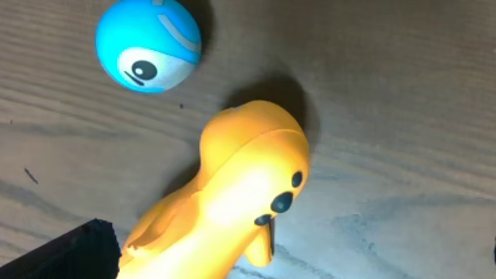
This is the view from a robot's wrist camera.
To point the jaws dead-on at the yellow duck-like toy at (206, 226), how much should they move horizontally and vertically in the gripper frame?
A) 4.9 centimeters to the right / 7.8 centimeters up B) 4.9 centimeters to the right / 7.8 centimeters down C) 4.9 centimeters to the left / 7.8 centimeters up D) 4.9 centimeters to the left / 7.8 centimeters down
D) 4.9 centimeters to the left / 7.8 centimeters down
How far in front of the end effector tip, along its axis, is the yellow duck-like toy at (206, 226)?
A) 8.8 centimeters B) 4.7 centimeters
A) 8.8 centimeters
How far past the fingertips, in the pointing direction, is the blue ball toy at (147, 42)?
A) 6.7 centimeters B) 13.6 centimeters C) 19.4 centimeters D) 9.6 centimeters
B) 13.6 centimeters
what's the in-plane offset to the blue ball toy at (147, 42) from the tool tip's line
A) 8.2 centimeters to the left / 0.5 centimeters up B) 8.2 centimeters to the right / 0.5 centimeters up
A) 8.2 centimeters to the left / 0.5 centimeters up
